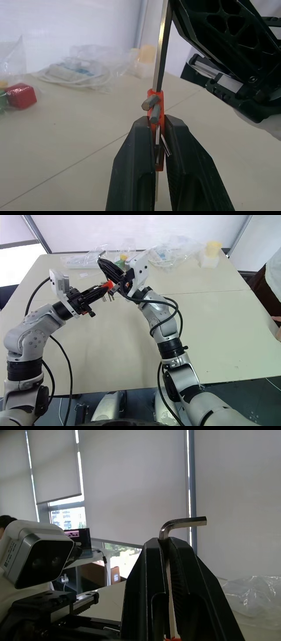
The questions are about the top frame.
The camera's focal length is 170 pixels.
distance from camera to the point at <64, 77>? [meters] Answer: 0.526 meters
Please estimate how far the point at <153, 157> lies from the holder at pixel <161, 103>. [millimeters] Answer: 36 millimeters
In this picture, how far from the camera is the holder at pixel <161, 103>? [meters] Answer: 0.092 meters
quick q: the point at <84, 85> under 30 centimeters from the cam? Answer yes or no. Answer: no
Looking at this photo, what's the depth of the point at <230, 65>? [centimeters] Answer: 8.3 centimeters
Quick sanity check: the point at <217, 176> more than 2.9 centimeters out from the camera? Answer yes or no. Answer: yes
